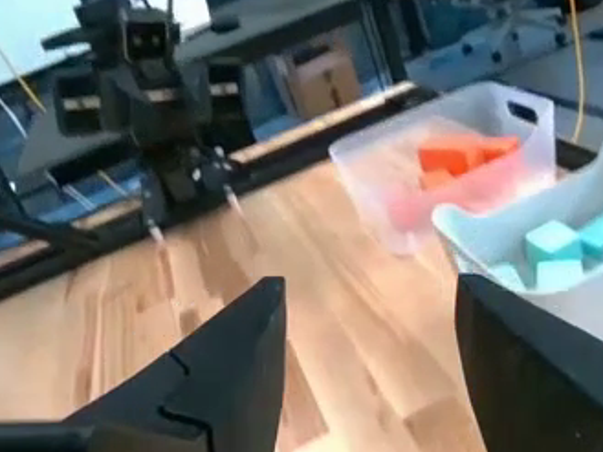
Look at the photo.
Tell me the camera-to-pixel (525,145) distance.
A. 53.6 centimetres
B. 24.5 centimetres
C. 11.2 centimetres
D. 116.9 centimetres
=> A
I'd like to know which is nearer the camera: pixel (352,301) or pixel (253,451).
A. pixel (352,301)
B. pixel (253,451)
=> B
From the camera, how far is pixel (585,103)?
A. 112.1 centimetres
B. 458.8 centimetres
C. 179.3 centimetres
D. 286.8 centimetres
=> D
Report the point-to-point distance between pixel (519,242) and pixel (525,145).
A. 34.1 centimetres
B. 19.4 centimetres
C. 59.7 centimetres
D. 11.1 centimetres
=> D
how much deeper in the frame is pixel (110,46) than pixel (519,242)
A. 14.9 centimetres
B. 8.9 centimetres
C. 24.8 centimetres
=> A
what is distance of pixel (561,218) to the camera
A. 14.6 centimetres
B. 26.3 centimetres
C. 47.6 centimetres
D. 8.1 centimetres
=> C
